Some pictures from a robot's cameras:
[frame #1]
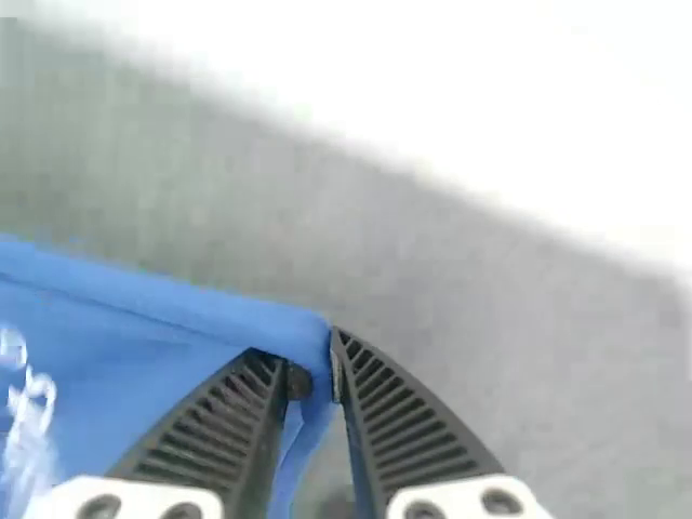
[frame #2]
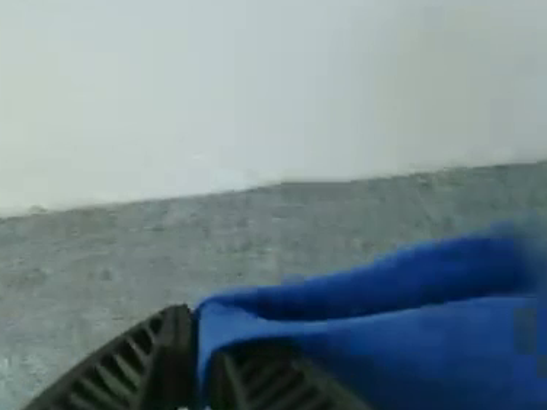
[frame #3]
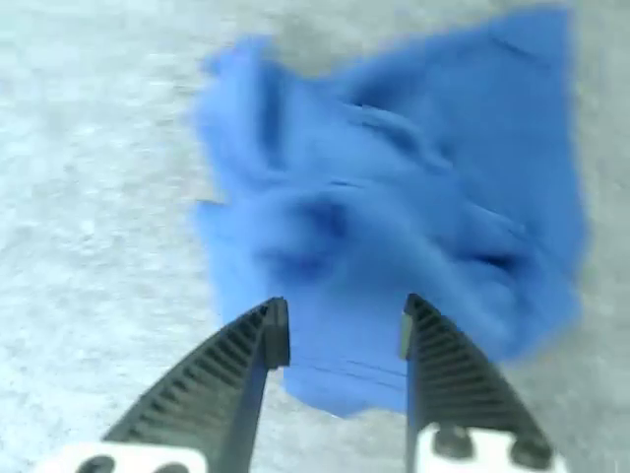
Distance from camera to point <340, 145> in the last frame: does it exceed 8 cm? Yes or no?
Yes.
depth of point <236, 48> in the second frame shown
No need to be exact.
Approximately 36 cm.
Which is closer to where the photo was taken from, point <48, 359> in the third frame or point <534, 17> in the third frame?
Point <534, 17> in the third frame.
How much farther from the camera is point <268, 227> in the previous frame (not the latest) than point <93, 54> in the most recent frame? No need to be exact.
24 cm.
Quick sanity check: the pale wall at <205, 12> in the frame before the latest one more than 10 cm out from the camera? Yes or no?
Yes.
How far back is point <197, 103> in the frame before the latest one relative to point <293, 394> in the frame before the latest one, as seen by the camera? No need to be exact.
Approximately 29 cm.
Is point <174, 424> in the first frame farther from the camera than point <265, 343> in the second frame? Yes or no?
No.
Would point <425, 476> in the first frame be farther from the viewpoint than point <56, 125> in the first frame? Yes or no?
No.
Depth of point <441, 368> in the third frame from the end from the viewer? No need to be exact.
Approximately 40 cm.
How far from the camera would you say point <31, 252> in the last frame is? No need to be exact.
Approximately 21 cm.
